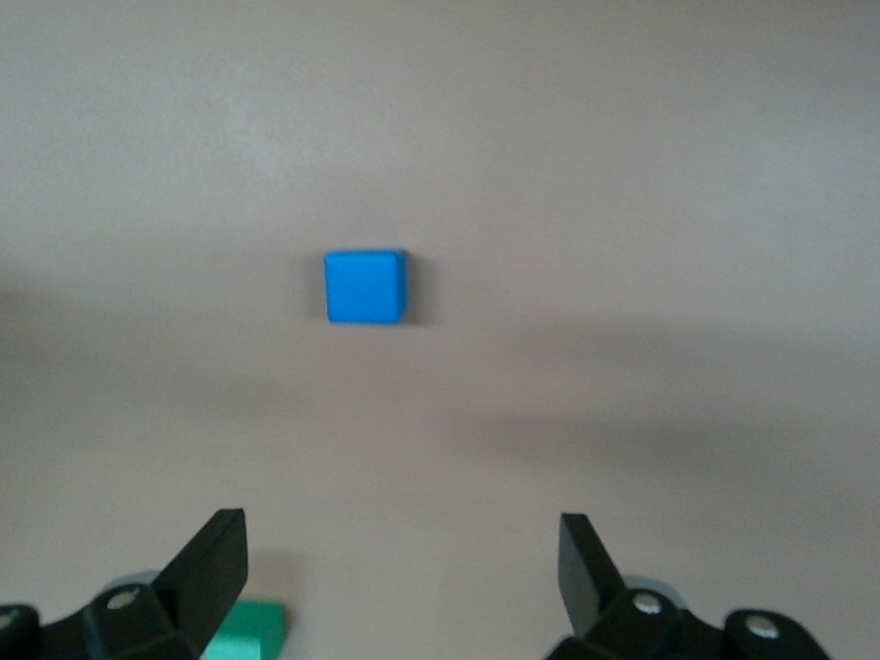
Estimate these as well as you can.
- How far do I need to slide sideways to line up with the blue block near column 365, row 278?
- My estimate is 0.042m left.
- Please estimate how far the blue block near column 365, row 278 lies ahead of the gripper tips along its pointing axis.
- 0.216m ahead.
- Up or down in my own frame, to aim at the blue block near column 365, row 278?
- Head up to aim at the blue block near column 365, row 278.
